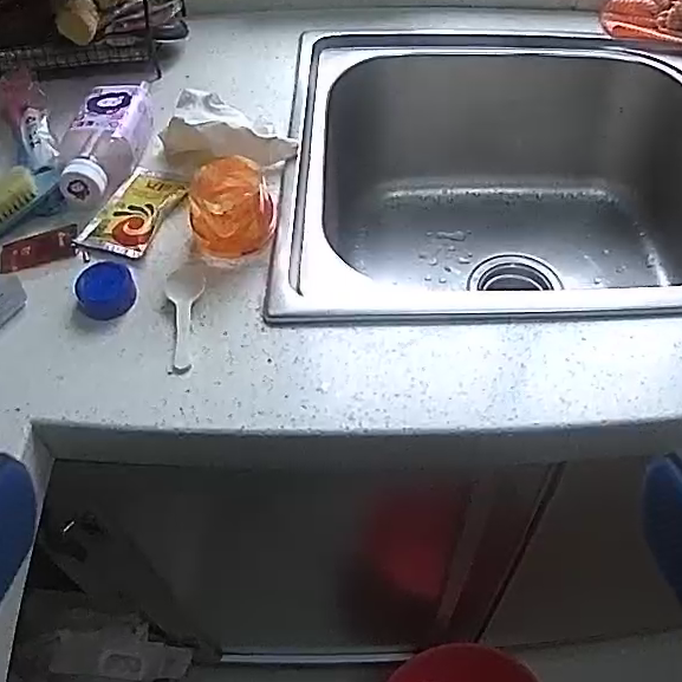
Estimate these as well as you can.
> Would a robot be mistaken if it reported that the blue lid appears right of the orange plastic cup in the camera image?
Yes
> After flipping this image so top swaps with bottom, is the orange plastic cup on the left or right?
Left
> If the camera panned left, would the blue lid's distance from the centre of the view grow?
No
